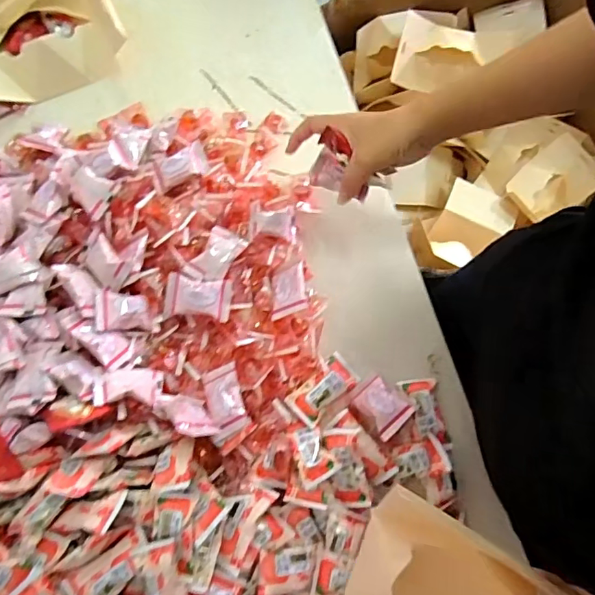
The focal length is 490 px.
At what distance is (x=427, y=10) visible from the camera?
91.3cm

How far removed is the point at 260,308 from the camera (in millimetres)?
519

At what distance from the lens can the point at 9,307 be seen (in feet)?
1.52

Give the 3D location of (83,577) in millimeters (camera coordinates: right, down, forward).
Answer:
(-183, 238, 418)

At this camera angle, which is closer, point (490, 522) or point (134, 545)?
point (134, 545)

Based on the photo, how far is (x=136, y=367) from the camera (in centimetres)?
47.5

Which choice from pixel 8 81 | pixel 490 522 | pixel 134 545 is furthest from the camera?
pixel 8 81

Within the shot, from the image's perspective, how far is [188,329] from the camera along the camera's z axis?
0.51m

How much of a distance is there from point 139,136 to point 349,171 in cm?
25.5

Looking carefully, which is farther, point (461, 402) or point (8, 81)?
point (8, 81)

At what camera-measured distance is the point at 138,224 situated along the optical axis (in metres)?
0.52

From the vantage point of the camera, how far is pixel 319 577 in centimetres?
44.2

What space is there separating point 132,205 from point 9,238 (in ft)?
0.41

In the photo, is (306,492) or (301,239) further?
(301,239)

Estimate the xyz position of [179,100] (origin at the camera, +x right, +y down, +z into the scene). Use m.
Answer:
(-0.143, -0.238, 0.582)

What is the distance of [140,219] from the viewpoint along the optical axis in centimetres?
52.0

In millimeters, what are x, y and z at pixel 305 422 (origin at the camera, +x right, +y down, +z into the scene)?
(8, 124, 490)

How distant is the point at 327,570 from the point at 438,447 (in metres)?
0.15

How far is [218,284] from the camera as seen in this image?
0.49m

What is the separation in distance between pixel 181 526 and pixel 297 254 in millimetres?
285

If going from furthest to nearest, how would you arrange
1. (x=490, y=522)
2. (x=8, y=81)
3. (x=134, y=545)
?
(x=8, y=81), (x=490, y=522), (x=134, y=545)

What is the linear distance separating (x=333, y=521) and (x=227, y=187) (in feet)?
1.18

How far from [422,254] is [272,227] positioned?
42.1 cm
